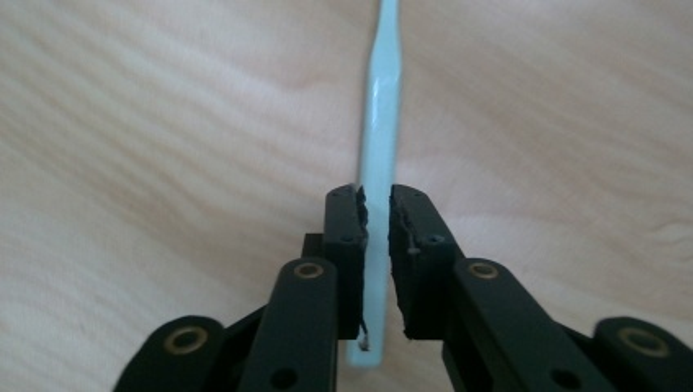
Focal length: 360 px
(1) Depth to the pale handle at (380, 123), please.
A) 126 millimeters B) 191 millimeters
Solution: A) 126 millimeters
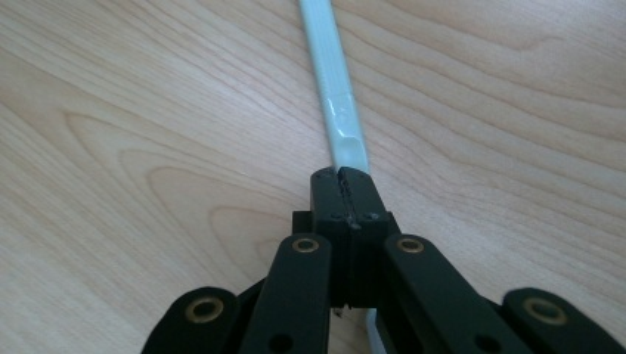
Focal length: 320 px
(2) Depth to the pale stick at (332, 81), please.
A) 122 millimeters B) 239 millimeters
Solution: A) 122 millimeters
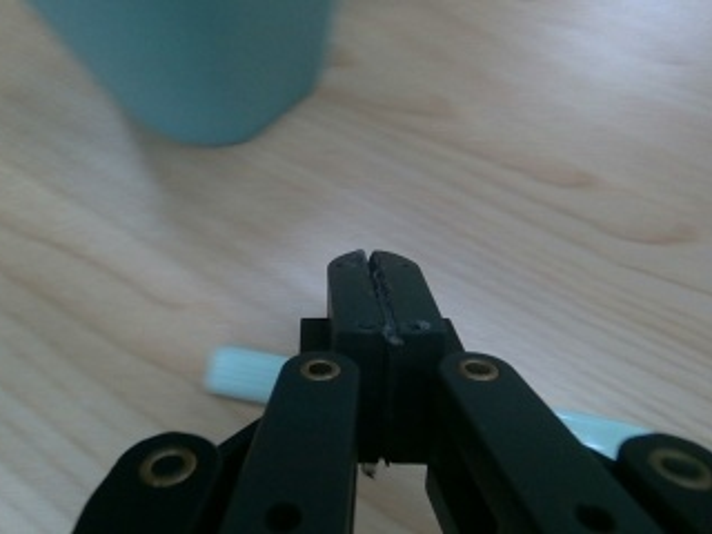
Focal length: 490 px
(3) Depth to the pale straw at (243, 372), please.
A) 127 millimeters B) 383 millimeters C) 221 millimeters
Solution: A) 127 millimeters
